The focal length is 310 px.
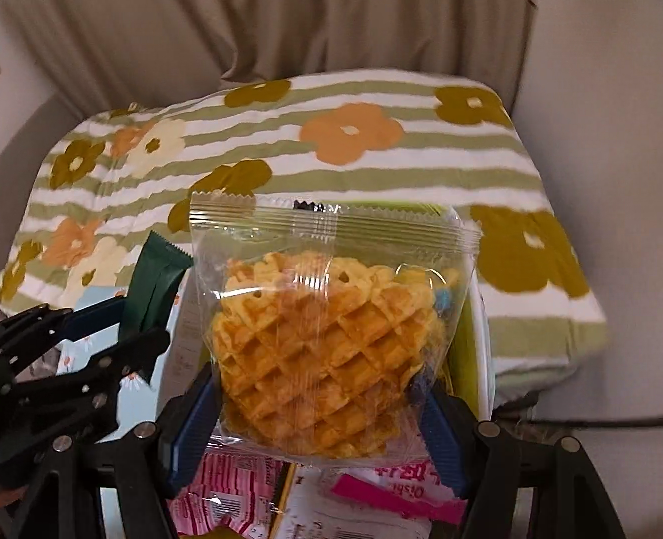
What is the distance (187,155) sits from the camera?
929 millimetres

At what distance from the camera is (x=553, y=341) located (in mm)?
435

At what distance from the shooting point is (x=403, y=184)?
0.718 meters

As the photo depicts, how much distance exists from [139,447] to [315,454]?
6.4 centimetres

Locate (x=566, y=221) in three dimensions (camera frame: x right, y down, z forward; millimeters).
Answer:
(787, -172, 782)

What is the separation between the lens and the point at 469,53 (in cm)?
95.9

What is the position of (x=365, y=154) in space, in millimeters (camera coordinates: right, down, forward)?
(96, -317, 793)

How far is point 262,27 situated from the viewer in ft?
3.150

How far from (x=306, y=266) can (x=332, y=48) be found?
1.345 metres

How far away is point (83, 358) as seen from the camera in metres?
0.394

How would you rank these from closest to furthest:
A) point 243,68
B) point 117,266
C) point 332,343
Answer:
point 332,343, point 117,266, point 243,68

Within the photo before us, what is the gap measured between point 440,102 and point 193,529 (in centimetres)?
116.0

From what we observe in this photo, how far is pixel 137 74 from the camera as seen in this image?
3.593 feet

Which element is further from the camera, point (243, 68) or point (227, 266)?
point (243, 68)

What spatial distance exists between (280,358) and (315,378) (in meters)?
0.013

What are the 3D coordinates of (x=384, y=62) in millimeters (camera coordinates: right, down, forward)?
(243, -902, 1088)

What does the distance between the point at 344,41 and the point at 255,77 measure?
433 millimetres

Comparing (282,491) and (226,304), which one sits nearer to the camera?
(226,304)

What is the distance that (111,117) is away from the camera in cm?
114.5

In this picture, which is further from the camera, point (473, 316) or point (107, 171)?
point (107, 171)

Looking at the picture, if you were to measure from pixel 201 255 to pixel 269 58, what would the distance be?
1.363 m

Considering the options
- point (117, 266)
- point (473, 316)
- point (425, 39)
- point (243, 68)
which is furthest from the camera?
point (243, 68)

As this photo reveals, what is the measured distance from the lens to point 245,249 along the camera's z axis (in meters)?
0.102
